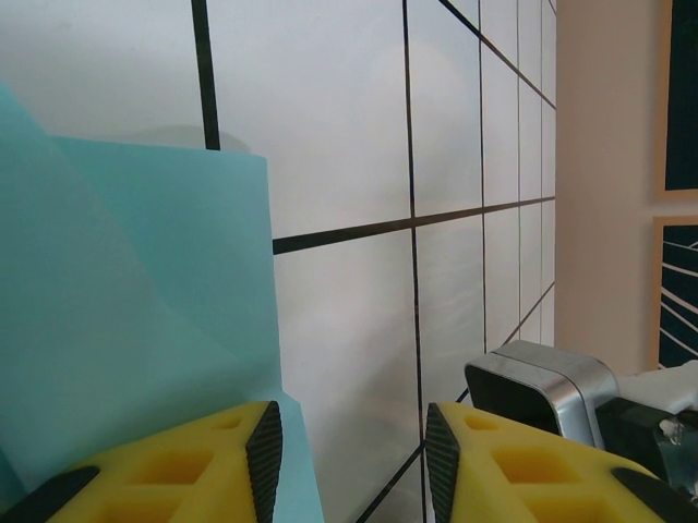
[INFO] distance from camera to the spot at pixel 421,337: 18.9 cm
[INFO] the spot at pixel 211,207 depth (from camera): 9.2 cm
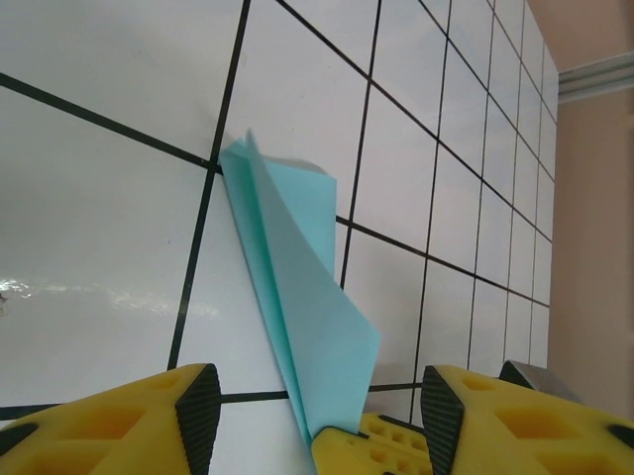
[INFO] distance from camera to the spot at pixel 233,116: 18.2 cm
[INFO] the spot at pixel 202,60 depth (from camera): 17.1 cm
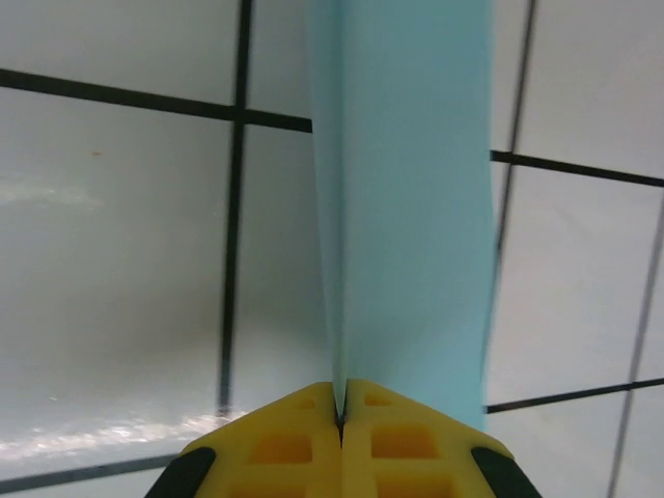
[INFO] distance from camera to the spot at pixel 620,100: 16.9 cm
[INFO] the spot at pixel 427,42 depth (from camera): 13.0 cm
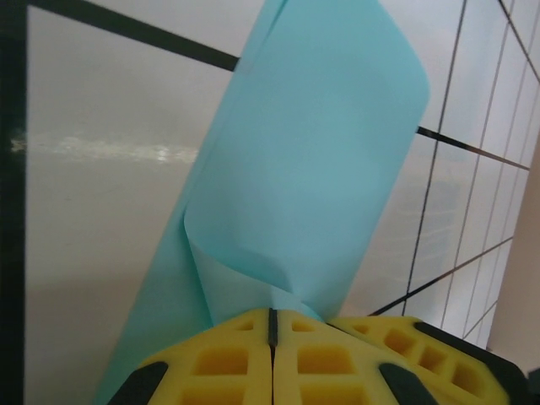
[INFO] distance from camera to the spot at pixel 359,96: 12.8 cm
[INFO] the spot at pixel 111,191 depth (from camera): 7.0 cm
